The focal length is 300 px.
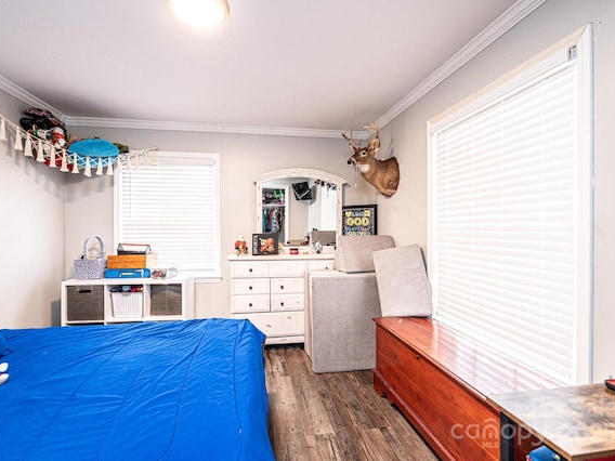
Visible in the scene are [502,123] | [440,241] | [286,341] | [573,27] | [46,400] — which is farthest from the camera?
[286,341]

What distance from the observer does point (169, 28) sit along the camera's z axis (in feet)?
6.01

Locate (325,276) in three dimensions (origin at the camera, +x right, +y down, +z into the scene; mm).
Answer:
(168, 445, 2945)

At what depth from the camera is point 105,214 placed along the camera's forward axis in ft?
11.2

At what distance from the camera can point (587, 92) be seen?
142cm

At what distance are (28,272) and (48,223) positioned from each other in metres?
0.54

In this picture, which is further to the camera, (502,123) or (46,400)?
(502,123)

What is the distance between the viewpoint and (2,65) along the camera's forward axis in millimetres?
2217

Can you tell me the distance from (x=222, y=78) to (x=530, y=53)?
209 cm

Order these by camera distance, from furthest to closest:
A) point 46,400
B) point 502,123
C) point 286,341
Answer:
point 286,341
point 502,123
point 46,400

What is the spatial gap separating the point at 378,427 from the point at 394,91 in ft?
8.99

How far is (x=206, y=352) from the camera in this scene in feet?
5.26

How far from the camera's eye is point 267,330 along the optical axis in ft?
11.0

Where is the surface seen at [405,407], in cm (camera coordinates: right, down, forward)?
(68, 123, 214)

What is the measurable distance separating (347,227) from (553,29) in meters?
2.58

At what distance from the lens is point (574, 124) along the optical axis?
1.50m

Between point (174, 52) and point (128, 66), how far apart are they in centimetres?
48

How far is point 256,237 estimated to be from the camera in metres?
3.54

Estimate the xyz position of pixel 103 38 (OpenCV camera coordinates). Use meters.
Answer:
(-1.33, -1.25, 1.92)

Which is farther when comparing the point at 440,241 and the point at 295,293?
the point at 295,293

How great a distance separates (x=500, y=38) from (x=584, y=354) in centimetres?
182

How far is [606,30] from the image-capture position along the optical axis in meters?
1.36
